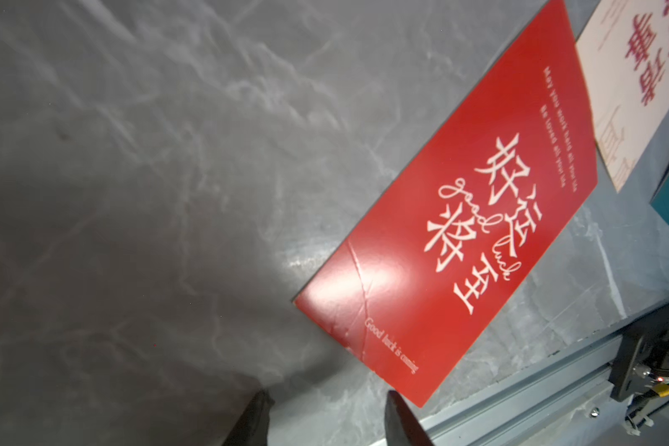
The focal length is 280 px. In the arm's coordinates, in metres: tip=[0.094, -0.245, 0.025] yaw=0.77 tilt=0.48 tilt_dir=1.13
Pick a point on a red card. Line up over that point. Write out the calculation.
Red card: at (406, 294)
Spot straight below the gripper: (317, 384)
Offset right in the image ≈ 0.038 m
Offset up in the image ≈ 0.027 m
Image right, in the arm's axes = (cos(yaw), sin(yaw)) = (cos(0.77), sin(0.77)) = (0.718, 0.696)
Image up, in the arm's axes = (-sin(yaw), cos(yaw)) = (-0.696, 0.718)
Move = offset right * image right + offset up * image up = 0.038 * (0.718, 0.696) + 0.027 * (-0.696, 0.718) = (0.008, 0.046) m
New position = tip + move = (0.094, -0.245) + (0.008, 0.046) = (0.102, -0.199) m
Distance to move = sqrt(0.008^2 + 0.046^2) = 0.047 m
Lined up already (within 0.02 m)? 0.047 >= 0.02, so no
